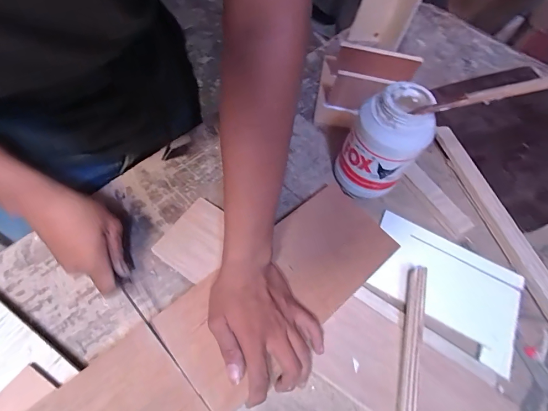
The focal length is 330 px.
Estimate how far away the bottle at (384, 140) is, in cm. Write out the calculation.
Endpoints: (426, 88), (342, 189)
Physical size ≈ 18.4 cm
Size in the image = √((426 - 342)² + (189 - 88)²) = 131 px
Depth = focal length · physical size / size in the image = 330 · 18.4 / 131 = 46.4 cm
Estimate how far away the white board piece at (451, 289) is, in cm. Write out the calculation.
Endpoints: (366, 280), (514, 351)
Physical size ≈ 22.2 cm
Size in the image = √((514 - 366)² + (351 - 280)²) = 164 px
Depth = focal length · physical size / size in the image = 330 · 22.2 / 164 = 44.7 cm
